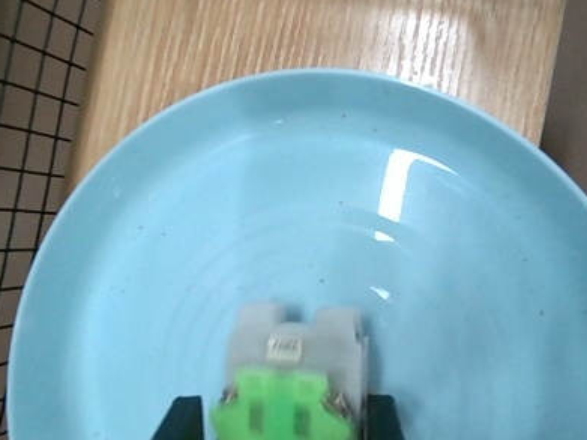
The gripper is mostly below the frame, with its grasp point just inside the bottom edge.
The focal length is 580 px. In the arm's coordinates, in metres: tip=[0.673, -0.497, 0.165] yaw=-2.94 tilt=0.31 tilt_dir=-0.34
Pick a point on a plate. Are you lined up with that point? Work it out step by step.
Plate: at (305, 189)
Where the gripper would land: (284, 427)
Offset right in the picture ≈ 0.004 m
Offset up in the picture ≈ 0.069 m
Picture right, in the arm's axes = (cos(yaw), sin(yaw)) = (cos(-2.94), sin(-2.94)) = (-0.980, -0.200)
Picture up, in the arm's axes = (-sin(yaw), cos(yaw)) = (0.200, -0.980)
Move = offset right · picture right + offset up · picture up = 0.004 · (-0.980, -0.200) + 0.069 · (0.200, -0.980) = (0.010, -0.068) m
Target = tip + move = (0.673, -0.497) + (0.010, -0.068) = (0.683, -0.565) m
Distance to move = √(0.010² + (-0.068)²) = 0.069 m
Lined up (within 0.02 m)? 0.069 ≥ 0.02, so no
